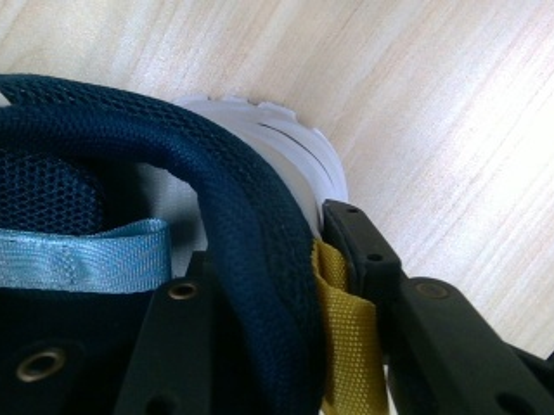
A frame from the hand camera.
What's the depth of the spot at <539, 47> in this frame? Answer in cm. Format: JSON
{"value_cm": 15.2}
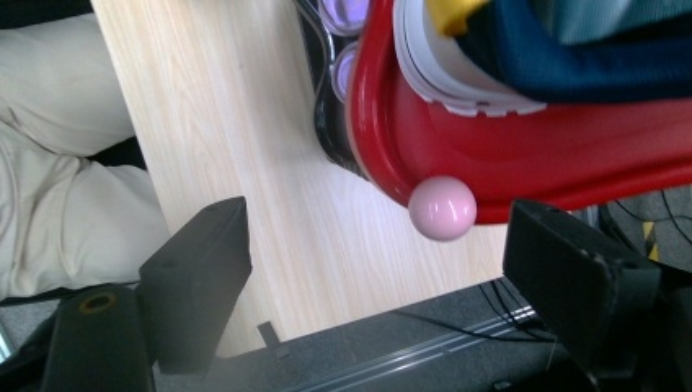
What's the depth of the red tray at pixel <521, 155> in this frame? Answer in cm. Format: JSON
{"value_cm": 17.7}
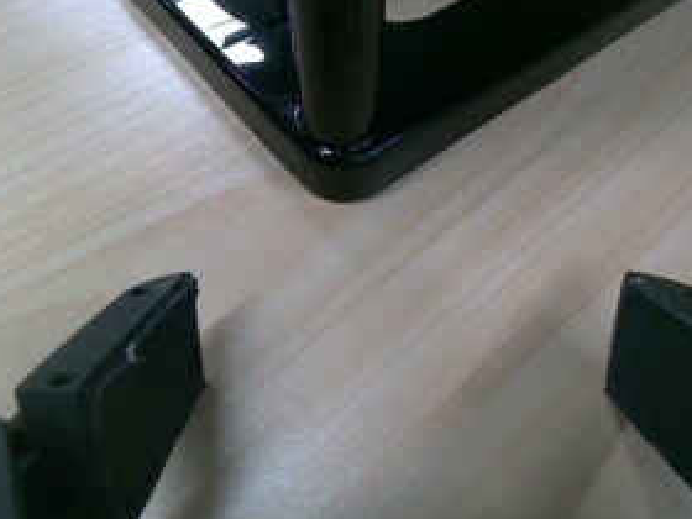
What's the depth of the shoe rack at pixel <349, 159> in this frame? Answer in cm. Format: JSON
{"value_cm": 11.3}
